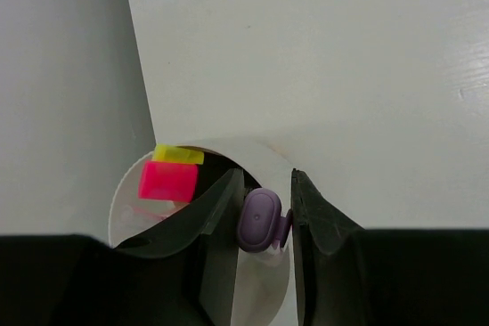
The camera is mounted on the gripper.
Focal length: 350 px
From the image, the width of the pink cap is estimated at twenty-three millimetres.
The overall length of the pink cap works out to thirty-four millimetres.
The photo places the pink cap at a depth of two hundred twenty-two millimetres.
